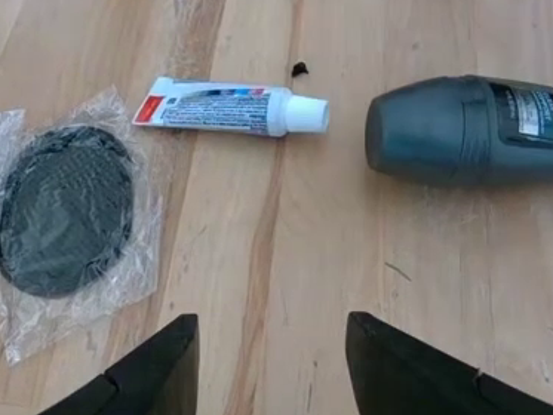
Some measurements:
Query: Which way, left or right in the camera's view, would the white printed tube move if kicked on the side turned away from the dark grey roll-on bottle at pixel (470, 129)?
Result: right
Query: If something struck the dark grey roll-on bottle at pixel (470, 129) on its left as seen in the photo, would the dark grey roll-on bottle at pixel (470, 129) move toward the middle or the edge of the frame?
Result: the edge
